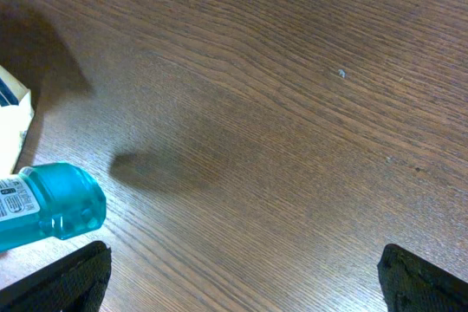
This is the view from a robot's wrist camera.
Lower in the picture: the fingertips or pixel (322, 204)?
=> The fingertips
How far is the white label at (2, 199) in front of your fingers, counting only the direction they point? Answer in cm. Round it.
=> 7 centimeters
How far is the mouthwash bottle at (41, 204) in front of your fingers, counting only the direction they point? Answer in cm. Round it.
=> 7 centimeters
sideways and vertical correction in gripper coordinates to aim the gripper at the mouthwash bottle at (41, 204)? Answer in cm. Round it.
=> Left 13 centimeters / down 3 centimeters
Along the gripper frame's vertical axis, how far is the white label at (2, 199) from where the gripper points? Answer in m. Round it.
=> Down 0.02 meters
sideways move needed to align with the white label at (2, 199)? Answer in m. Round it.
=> Left 0.14 meters
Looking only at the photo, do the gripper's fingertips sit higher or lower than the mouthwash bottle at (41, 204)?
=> Lower
